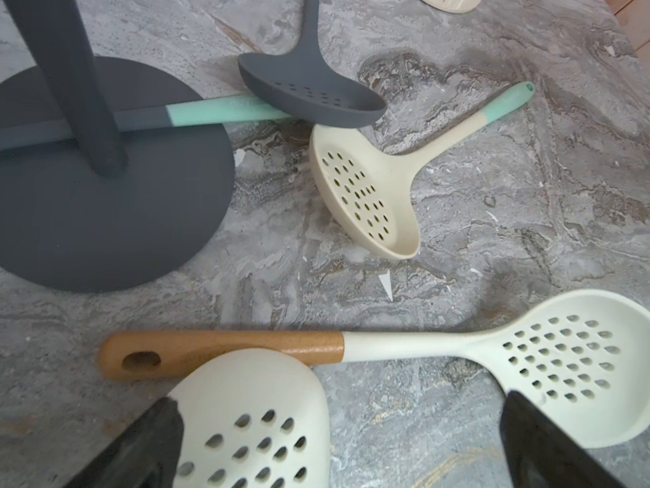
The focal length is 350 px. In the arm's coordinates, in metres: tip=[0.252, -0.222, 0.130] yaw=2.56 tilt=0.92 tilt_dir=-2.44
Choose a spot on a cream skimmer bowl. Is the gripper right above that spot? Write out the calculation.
Cream skimmer bowl: at (252, 433)
Where the gripper would land: (280, 392)
Gap right in the image ≈ -0.012 m
Gap up in the image ≈ -0.015 m
Image right, in the arm's axes = (cos(yaw), sin(yaw)) = (cos(2.56), sin(2.56)) = (-0.836, 0.549)
Image up, in the arm's axes = (-sin(yaw), cos(yaw)) = (-0.549, -0.836)
Move = gap right * image right + gap up * image up = -0.012 * (-0.836, 0.549) + (-0.015) * (-0.549, -0.836) = (0.018, 0.006) m
Goal = tip + move = (0.252, -0.222) + (0.018, 0.006) = (0.270, -0.216) m
Distance to move = sqrt(0.018^2 + 0.006^2) = 0.019 m
Lined up (within 0.02 m)? 0.019 < 0.02, so yes
